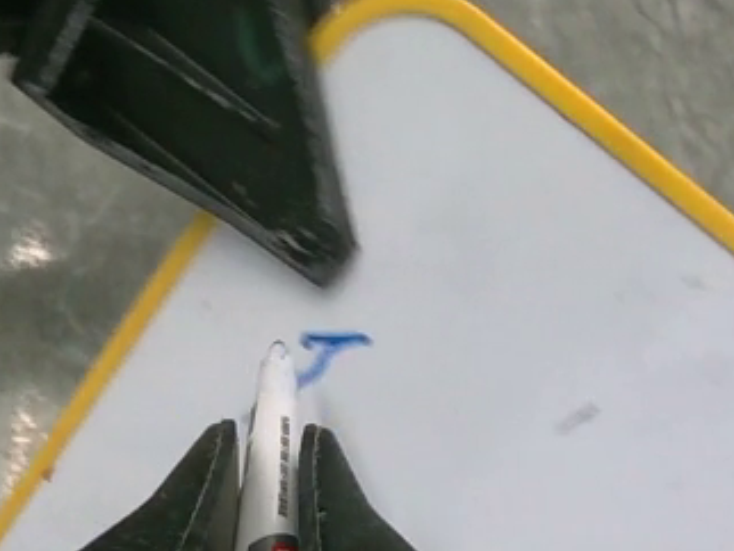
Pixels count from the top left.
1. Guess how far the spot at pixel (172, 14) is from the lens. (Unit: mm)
201
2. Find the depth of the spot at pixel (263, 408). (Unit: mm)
163
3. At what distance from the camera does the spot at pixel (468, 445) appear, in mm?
230
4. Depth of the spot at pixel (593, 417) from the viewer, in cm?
22
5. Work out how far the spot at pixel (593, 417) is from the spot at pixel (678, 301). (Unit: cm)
3
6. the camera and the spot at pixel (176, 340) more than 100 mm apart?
yes
